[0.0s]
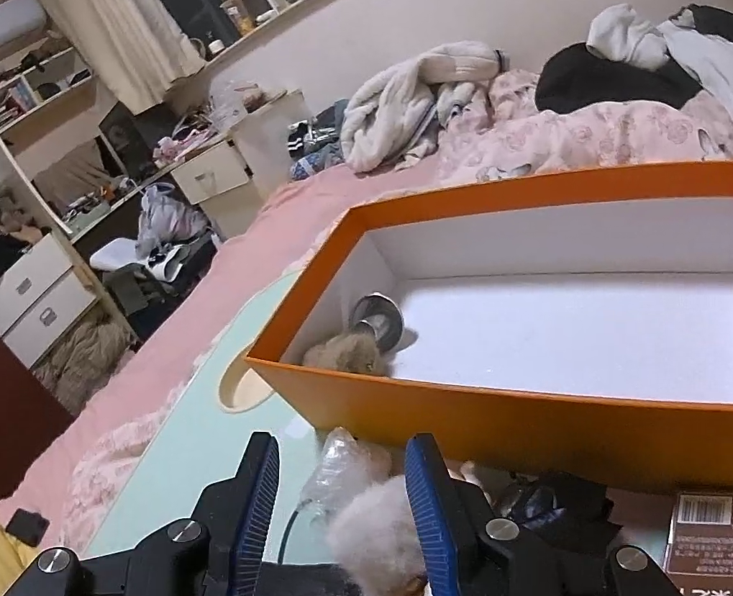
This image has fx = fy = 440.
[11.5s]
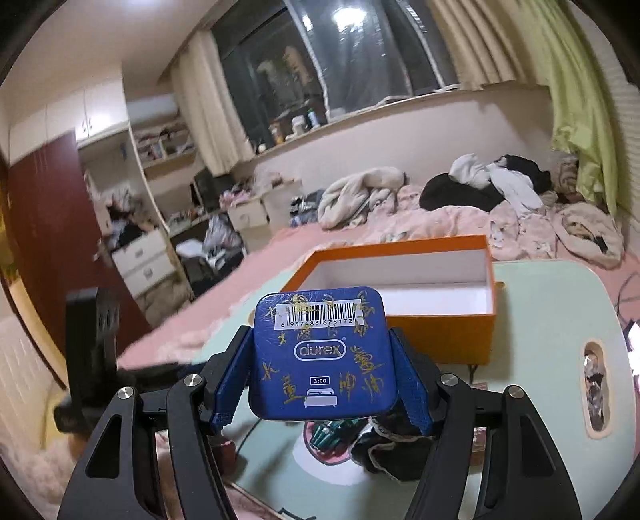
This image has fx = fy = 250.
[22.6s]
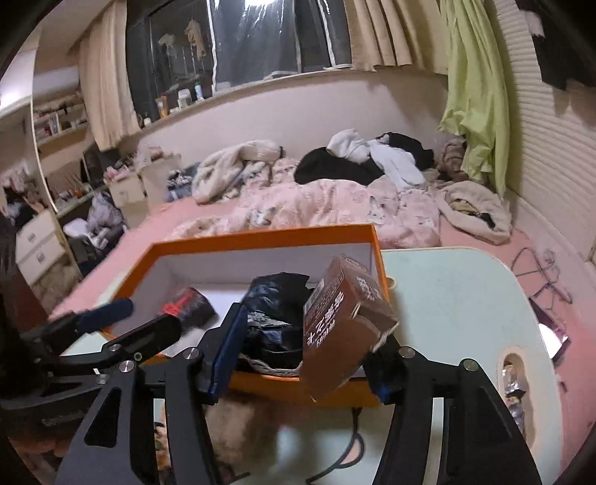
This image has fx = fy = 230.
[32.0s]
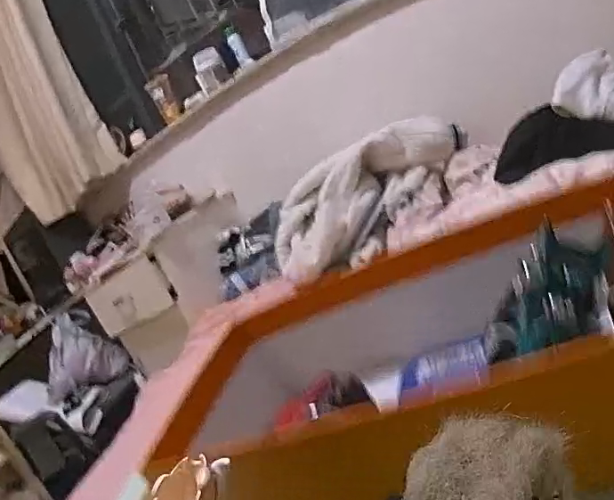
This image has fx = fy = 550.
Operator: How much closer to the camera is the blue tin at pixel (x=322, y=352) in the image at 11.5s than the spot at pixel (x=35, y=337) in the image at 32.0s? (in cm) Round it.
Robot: 182cm.
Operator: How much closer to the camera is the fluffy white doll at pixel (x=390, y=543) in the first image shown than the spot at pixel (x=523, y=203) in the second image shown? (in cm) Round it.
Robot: 54cm.
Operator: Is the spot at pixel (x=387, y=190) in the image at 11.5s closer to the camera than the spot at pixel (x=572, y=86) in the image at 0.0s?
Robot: No.
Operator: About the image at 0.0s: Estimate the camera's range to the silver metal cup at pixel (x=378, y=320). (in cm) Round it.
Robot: 27cm.
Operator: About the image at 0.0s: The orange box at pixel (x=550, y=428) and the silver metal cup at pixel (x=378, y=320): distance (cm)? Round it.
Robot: 15cm.
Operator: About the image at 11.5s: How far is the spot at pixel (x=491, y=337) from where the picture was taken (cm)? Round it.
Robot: 15cm.
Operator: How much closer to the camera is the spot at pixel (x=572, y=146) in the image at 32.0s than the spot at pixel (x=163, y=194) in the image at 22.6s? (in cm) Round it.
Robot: 34cm.
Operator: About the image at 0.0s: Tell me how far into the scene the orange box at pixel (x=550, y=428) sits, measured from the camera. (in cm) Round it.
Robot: 13cm.
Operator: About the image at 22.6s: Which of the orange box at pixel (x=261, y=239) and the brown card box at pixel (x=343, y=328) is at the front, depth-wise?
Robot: The brown card box.
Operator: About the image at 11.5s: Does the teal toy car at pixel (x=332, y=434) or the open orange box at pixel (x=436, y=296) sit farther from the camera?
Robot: The open orange box.
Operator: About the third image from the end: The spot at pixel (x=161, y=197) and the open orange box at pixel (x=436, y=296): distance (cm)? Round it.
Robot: 243cm.
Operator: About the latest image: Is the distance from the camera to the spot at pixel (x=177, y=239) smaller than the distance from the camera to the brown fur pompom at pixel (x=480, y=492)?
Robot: No.
